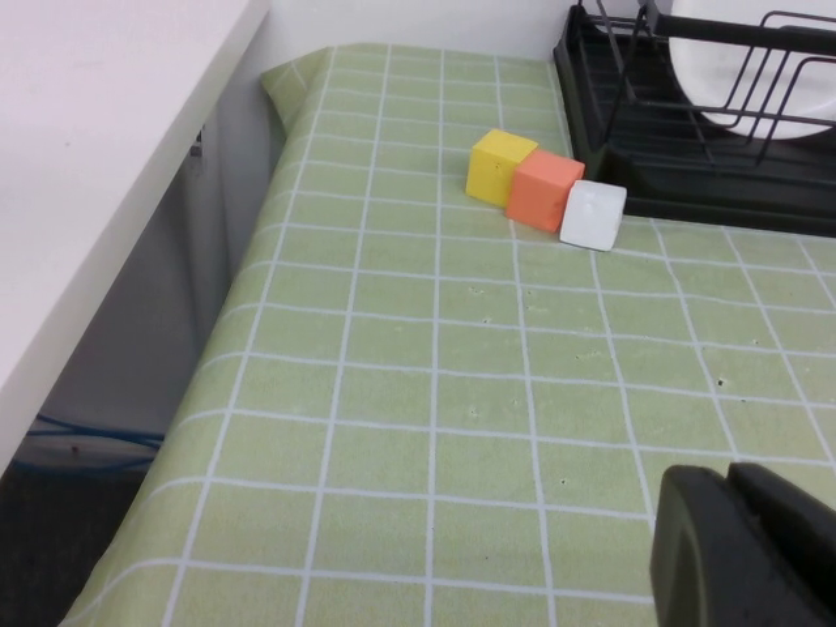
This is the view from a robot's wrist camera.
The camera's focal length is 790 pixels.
The white cube measures 0.035 m across.
Along the camera's viewing axis, the white cube is 0.489 m out.
The photo places the rack at a depth of 0.584 m.
The estimated depth of the plate from the camera is 0.606 m.
The Euclidean distance from the plate at (707, 65) to the rack at (643, 140) measures 0.085 m.
